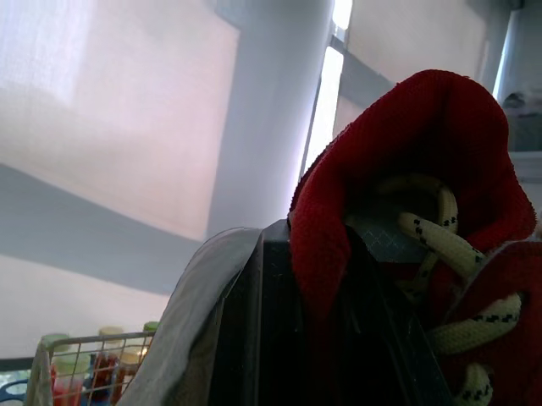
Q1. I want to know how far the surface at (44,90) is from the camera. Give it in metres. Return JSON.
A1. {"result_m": 0.605}

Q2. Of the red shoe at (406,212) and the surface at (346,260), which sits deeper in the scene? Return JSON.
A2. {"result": "red shoe at (406,212)"}

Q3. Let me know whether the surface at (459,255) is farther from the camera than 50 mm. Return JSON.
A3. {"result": true}

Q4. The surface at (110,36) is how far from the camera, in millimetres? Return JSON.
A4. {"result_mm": 653}

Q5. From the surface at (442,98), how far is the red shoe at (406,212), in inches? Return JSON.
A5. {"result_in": 1.2}

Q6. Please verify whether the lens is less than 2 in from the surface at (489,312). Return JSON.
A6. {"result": false}

